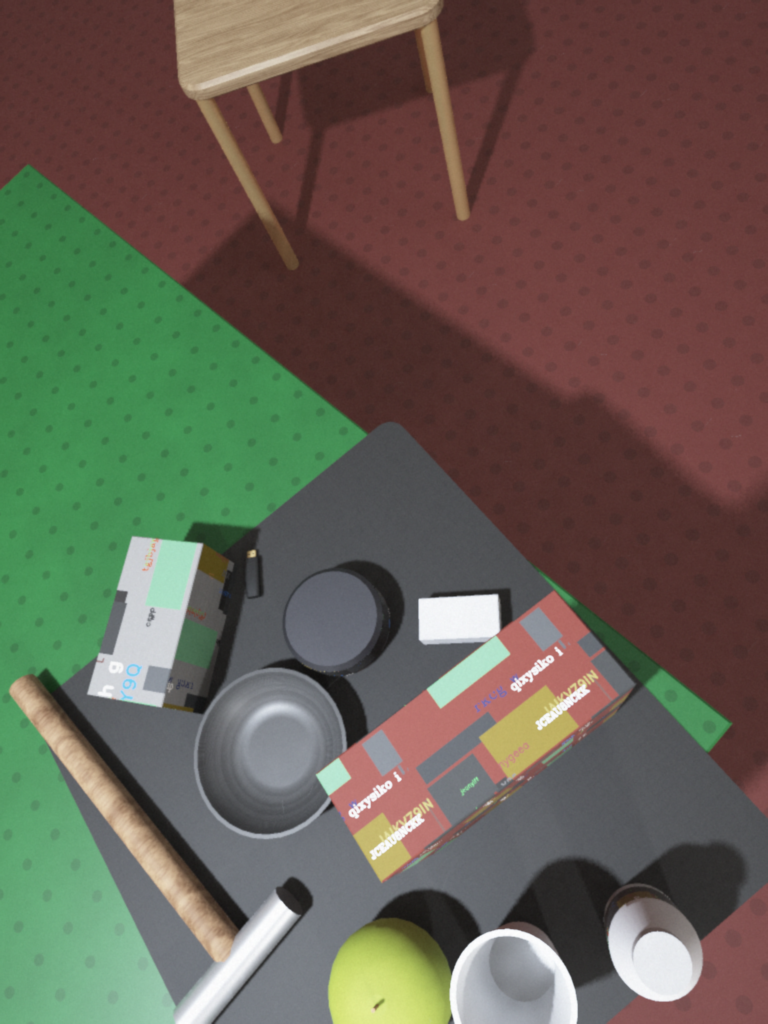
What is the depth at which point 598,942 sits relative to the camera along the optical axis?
49.8cm

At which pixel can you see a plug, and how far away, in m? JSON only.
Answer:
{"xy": [252, 575], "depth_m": 0.643}

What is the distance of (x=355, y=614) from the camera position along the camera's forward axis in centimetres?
58.0

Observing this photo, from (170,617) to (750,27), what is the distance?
1.719 metres

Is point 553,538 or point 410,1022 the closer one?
point 410,1022

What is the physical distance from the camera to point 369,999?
45.1 cm

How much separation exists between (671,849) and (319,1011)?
0.277 metres

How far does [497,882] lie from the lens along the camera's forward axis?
52.4 centimetres

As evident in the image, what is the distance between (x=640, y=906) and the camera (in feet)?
1.412

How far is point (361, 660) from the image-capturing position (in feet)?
1.876

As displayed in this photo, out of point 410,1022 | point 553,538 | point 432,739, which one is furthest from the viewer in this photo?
point 553,538

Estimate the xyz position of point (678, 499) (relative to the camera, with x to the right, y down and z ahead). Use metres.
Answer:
(0.495, -0.021, 1.221)

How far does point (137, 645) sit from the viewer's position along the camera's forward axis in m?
0.576

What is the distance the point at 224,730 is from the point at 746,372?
1101 mm

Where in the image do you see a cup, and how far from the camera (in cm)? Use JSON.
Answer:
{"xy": [512, 980], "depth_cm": 49.8}

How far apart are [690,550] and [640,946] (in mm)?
886

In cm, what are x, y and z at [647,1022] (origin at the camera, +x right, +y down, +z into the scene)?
(35.9, 69.6, 99.1)

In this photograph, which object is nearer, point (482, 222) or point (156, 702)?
point (156, 702)

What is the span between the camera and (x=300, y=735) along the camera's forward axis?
0.589 meters
